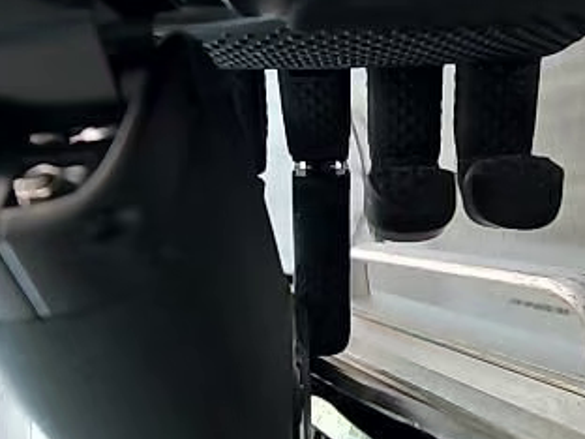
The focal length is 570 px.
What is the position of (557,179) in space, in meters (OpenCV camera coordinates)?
(0.063, -0.010, 0.129)

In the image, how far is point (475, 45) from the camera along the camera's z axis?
3.31 inches

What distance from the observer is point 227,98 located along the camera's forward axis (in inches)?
2.70

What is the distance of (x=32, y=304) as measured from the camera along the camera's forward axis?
52 millimetres

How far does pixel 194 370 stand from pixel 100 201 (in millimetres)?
21

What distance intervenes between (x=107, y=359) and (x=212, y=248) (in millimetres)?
15

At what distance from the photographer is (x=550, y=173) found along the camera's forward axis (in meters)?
0.128

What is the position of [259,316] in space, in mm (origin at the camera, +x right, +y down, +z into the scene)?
(-4, 11, 66)

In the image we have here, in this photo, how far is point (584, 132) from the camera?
79.6 cm

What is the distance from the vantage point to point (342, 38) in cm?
8.0

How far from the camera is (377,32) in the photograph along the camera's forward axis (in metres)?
0.079

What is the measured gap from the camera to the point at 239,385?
65 mm

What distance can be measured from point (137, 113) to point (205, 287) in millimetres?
18
